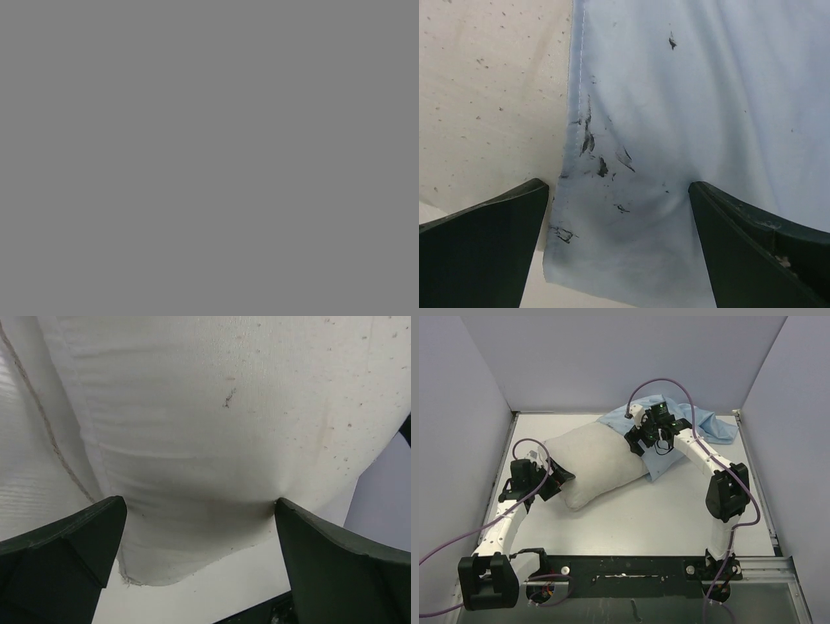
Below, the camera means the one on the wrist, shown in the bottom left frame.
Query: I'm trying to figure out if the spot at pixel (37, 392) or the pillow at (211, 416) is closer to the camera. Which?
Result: The closer one is the pillow at (211, 416).
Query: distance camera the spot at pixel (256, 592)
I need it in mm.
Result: Its depth is about 489 millimetres.
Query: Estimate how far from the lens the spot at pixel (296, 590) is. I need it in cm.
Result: About 11.3 centimetres.
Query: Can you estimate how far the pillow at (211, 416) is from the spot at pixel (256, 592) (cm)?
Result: Estimated: 46.2 centimetres.
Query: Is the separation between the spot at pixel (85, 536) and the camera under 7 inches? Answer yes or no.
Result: Yes
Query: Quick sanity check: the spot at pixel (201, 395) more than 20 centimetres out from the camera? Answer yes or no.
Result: No
